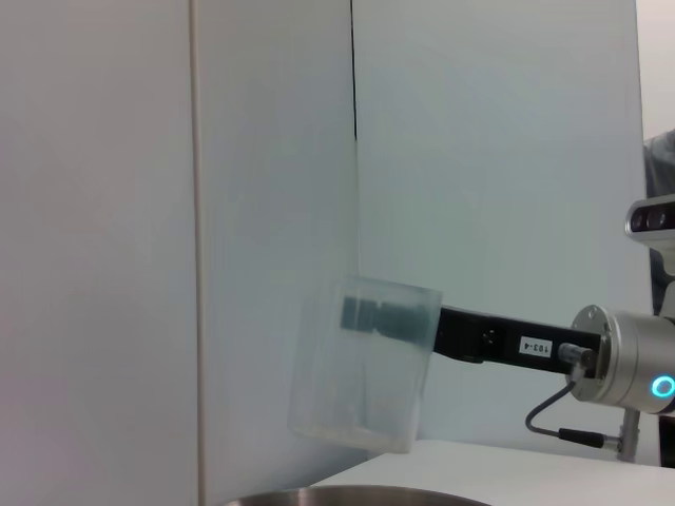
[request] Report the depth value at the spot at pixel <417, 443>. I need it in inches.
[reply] About 34.7 in
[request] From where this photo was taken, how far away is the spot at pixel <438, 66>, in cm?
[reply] About 92.7 cm
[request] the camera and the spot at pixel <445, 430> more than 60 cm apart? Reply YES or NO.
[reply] YES
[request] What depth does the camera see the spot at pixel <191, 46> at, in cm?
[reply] About 62.8 cm
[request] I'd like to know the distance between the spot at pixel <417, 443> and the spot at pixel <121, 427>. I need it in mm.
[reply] About 471 mm
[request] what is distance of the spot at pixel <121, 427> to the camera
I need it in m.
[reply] About 0.526 m
